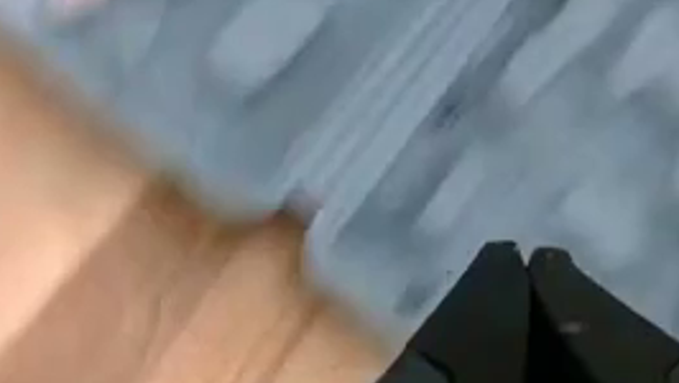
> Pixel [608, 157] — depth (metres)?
Somewhere near 0.26 m.
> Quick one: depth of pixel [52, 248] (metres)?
Around 0.22 m.
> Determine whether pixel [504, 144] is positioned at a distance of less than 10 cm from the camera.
no
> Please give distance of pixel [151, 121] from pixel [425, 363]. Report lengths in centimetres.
Roughly 17 cm.
